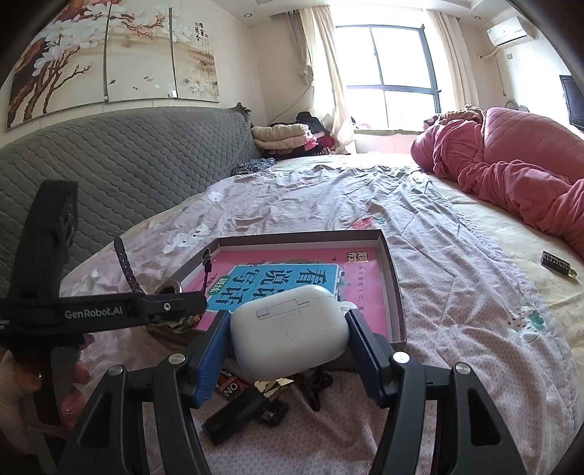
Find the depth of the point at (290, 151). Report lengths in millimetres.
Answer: 1830 millimetres.
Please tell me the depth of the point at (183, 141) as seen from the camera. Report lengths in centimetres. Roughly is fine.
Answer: 103 centimetres.
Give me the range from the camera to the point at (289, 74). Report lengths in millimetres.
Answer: 2176 millimetres.
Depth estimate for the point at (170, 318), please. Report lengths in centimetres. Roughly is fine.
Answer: 14 centimetres.
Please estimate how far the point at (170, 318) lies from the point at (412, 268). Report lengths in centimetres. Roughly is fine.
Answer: 29 centimetres.
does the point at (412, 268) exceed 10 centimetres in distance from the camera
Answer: Yes.
